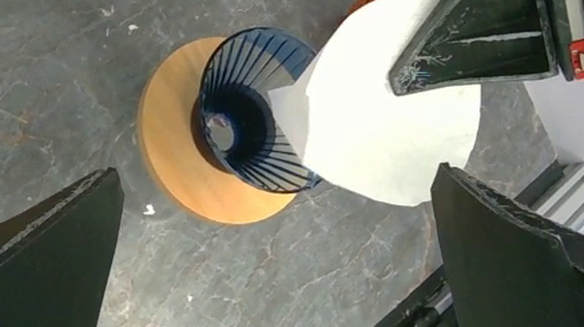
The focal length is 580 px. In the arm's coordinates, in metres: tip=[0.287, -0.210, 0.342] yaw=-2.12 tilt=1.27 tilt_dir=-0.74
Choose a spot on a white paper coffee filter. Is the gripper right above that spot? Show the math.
White paper coffee filter: pixel (374, 138)
Where the gripper would land: (41, 263)
Error right in the image ≈ 0.104 m
Error up in the image ≈ 0.047 m
Image right, in the arm's axes = (cos(yaw), sin(yaw)) = (cos(-2.12), sin(-2.12)) = (-0.522, -0.853)
Image up, in the arm's axes = (-sin(yaw), cos(yaw)) = (0.853, -0.522)
Move = error right · image right + error up · image up = 0.104 · (-0.522, -0.853) + 0.047 · (0.853, -0.522) = (-0.014, -0.113) m
New position = tip + move = (0.287, -0.210) + (-0.014, -0.113) = (0.273, -0.323) m
Distance to move = √((-0.014)² + (-0.113)²) = 0.114 m
Lined up (within 0.02 m)? 0.114 ≥ 0.02, so no
